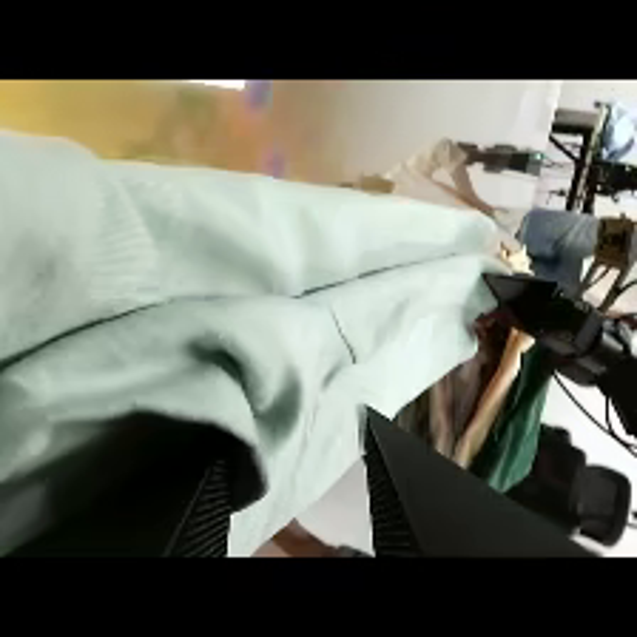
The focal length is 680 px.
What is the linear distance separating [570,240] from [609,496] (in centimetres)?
87.7

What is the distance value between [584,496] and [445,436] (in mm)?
1182

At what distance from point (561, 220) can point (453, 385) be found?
1593 mm

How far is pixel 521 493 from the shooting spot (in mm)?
2048

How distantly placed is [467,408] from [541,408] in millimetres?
118

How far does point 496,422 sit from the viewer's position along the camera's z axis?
3.255 ft

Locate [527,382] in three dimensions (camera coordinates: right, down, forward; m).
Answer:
(0.323, 0.074, 0.957)

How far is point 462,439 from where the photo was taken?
1021mm

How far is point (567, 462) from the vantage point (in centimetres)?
194.0

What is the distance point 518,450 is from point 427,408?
0.521 ft

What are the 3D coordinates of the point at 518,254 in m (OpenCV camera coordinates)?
(0.336, -0.114, 1.034)

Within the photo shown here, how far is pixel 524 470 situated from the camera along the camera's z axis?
3.648 ft

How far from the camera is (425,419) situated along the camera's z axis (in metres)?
1.015

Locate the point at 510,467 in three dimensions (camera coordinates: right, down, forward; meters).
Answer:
(0.325, 0.211, 1.039)

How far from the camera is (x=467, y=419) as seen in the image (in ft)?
3.332

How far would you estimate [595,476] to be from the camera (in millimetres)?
1944

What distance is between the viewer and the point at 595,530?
2.006m
